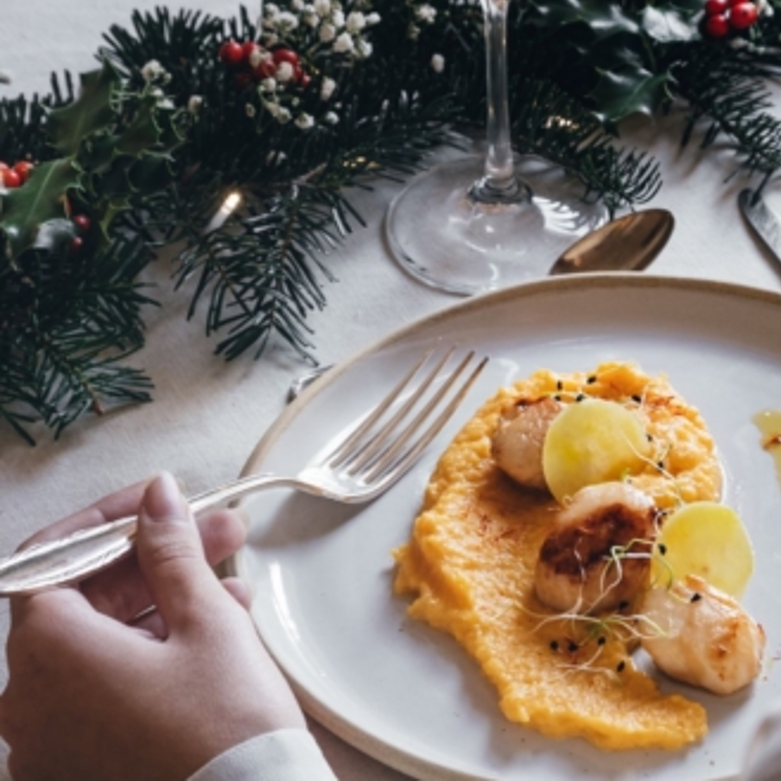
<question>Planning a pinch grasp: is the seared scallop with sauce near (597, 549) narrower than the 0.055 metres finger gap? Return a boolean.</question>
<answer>True</answer>
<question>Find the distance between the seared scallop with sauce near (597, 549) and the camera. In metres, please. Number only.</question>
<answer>0.685</answer>
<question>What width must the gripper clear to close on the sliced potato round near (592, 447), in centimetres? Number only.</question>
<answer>3.3</answer>
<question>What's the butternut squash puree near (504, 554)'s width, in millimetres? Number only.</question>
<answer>101</answer>
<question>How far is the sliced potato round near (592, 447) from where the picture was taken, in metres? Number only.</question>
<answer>0.723</answer>
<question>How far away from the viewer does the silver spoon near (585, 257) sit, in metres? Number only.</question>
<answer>0.848</answer>
